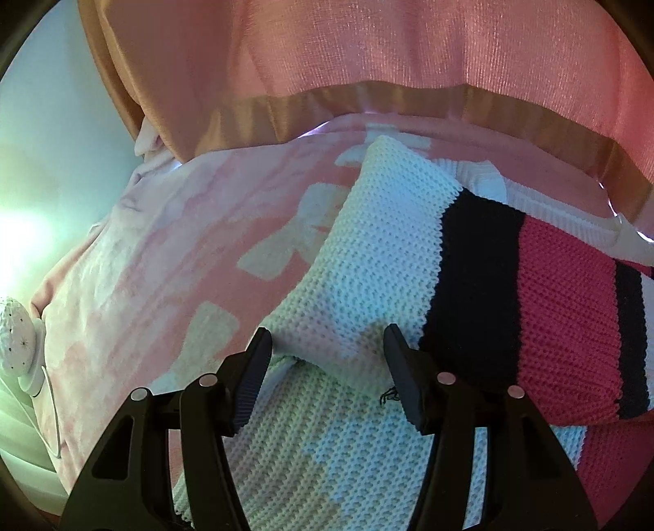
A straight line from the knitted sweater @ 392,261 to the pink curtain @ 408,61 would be 20.9 cm long.
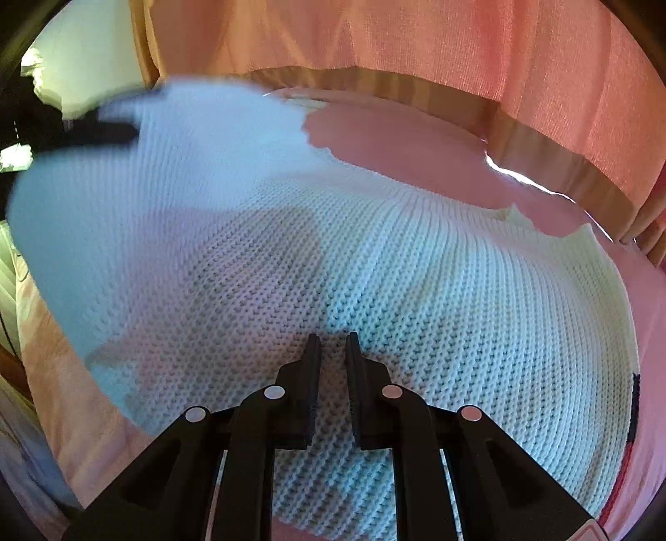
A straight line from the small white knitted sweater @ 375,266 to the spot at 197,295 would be 9.8 cm long.
